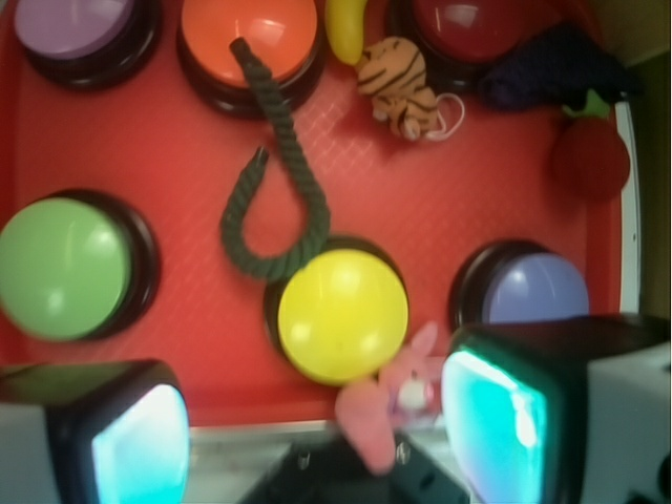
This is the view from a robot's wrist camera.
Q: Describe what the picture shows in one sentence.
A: A gripper is above a red tray holding several round coloured push buttons, a dark green rope, a small tiger toy, a pink toy and a few other small items.
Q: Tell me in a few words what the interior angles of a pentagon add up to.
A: 540 degrees
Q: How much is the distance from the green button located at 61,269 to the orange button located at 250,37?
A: Just about 15.1 centimetres.
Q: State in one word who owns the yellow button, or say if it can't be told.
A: Unknown
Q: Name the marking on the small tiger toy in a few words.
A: Dark stripes
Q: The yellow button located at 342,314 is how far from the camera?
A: About 17.9 centimetres.
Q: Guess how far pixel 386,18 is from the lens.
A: That's 20.6 centimetres.
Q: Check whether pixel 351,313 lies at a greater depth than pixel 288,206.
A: No
